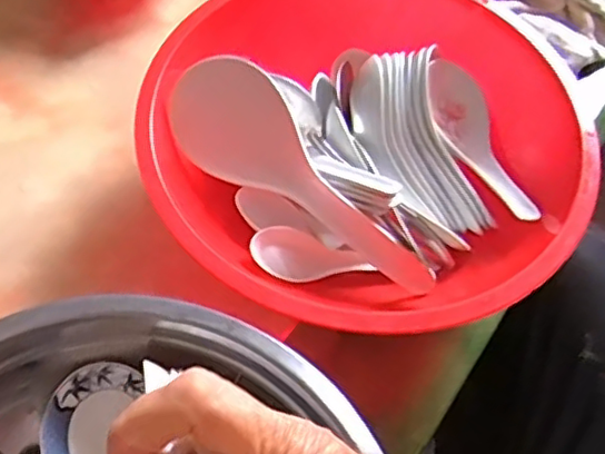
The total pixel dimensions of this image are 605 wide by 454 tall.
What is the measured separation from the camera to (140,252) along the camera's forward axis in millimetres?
430

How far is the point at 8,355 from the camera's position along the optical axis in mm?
329

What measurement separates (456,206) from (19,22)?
0.35 meters

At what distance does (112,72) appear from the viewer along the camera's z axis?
0.49 m

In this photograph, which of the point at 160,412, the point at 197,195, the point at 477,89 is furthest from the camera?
the point at 477,89

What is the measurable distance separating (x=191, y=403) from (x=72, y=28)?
396mm

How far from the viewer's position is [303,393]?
1.071 ft

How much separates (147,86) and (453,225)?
199mm

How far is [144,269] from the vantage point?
42.6 centimetres

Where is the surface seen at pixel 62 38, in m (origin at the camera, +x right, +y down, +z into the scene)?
(-0.182, -0.143, 0.514)

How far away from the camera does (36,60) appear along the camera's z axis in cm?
50.2

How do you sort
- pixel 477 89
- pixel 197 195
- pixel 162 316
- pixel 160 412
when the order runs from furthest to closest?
pixel 477 89 > pixel 197 195 > pixel 162 316 > pixel 160 412

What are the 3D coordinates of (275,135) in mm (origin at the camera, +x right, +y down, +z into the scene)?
(-16, -52, 396)

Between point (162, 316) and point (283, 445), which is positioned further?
point (162, 316)

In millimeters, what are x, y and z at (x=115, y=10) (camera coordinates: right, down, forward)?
(-143, -165, 521)

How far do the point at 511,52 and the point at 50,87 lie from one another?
313mm

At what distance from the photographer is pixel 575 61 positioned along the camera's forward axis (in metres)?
0.50

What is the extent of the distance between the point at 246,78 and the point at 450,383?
0.682 ft

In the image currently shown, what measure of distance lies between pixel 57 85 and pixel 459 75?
281 millimetres

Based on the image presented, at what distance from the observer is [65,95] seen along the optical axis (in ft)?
1.58

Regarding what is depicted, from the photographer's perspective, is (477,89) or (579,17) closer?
(477,89)

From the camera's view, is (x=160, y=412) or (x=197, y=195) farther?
(x=197, y=195)

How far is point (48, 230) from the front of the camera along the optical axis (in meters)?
0.43
